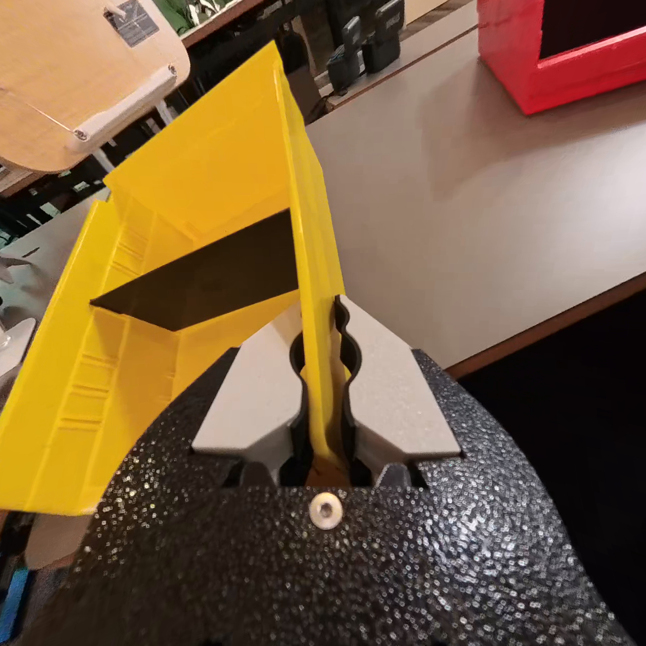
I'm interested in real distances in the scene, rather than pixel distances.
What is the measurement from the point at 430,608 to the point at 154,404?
25.2 centimetres

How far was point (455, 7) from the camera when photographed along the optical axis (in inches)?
115.88

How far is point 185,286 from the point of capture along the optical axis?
21.1 centimetres

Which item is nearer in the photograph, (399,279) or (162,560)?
(162,560)

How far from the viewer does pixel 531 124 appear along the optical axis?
31.4 cm

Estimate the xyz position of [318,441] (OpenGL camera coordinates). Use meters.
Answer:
(-0.001, -0.038, -0.087)

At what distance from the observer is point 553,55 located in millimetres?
356

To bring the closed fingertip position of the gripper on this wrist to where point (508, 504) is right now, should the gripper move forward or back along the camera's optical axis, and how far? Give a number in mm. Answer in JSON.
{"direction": "back", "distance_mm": 98}

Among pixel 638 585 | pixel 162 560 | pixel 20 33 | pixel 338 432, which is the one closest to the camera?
pixel 162 560

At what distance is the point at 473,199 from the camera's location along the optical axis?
0.920 feet

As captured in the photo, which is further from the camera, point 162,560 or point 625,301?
point 625,301

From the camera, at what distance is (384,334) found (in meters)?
0.102

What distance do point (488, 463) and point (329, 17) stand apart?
2.399 metres

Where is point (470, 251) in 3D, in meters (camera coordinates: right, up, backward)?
(0.134, 0.065, -0.245)

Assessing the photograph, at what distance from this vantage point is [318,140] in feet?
1.630

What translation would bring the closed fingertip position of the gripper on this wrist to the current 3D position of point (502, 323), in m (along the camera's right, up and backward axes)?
(0.132, -0.015, -0.048)

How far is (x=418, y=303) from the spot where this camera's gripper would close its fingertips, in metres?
0.117

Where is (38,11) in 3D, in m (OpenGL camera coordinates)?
(-0.344, 0.376, -0.327)

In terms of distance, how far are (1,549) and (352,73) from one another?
0.877m

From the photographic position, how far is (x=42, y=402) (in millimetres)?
173

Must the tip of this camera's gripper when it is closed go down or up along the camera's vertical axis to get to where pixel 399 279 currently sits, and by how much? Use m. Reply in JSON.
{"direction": "up", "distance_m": 0.025}

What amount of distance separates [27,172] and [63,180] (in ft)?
0.472

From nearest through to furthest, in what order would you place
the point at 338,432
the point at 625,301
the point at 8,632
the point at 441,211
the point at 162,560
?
the point at 162,560
the point at 338,432
the point at 625,301
the point at 441,211
the point at 8,632

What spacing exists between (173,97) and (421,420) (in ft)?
6.021

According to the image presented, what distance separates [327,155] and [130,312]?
38.7cm

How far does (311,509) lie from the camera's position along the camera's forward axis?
1.98 inches
